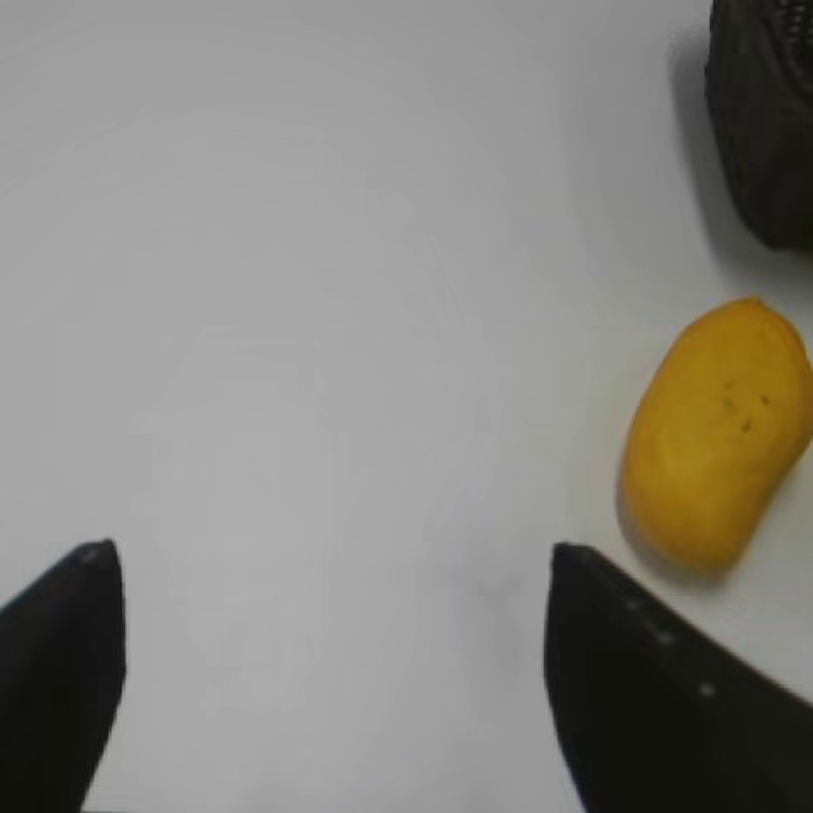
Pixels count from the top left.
To set a cup down right next to the wicker basket near (783, 55), which side of the image should it go on, left or right? Answer in JSON.

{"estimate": "right"}

Counting pixel columns from the left edge, does the wicker basket near (783, 55) come after the middle column? Answer in JSON.

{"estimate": "yes"}

